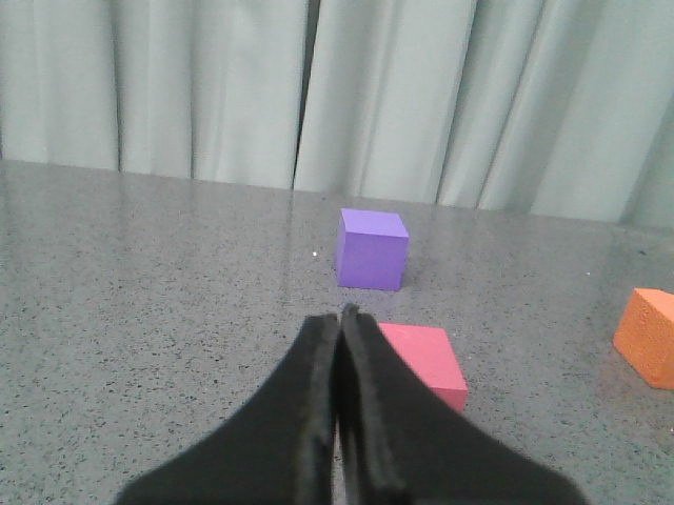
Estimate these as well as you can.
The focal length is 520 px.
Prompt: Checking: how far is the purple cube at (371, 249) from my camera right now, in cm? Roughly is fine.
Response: 49 centimeters

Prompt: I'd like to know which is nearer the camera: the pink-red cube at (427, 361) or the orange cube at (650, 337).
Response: The pink-red cube

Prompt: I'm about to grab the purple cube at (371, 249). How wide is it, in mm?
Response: 67 millimeters

